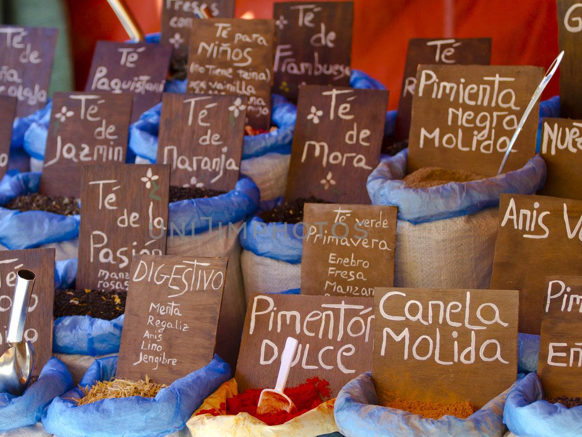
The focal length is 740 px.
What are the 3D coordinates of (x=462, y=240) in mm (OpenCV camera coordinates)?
(400, 51, 1750)

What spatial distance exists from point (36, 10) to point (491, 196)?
2.28m

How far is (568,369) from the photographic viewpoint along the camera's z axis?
1413 millimetres

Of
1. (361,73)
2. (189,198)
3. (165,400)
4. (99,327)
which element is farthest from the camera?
(361,73)

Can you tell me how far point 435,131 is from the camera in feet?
6.56

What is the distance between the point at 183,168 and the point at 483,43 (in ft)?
3.18

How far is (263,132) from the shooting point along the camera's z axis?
237 centimetres

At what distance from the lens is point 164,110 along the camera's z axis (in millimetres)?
2173

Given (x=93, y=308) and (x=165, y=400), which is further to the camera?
(x=93, y=308)

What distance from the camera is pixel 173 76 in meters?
2.66

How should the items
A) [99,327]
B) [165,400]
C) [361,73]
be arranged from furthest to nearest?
[361,73]
[99,327]
[165,400]

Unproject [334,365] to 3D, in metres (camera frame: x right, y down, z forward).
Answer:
(0.09, 0.32, 1.59)

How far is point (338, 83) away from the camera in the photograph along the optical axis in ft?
8.09

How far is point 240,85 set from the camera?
238 centimetres

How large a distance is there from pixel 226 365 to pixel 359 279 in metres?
0.40

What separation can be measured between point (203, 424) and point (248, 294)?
25.1 inches

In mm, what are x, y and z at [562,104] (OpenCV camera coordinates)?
(767, -321, 2128)

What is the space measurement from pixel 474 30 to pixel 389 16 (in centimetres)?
35

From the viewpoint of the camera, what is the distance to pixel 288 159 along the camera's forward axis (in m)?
2.29

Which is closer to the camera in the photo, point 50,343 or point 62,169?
point 50,343

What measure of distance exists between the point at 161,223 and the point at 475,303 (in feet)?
2.69

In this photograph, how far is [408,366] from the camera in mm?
1469
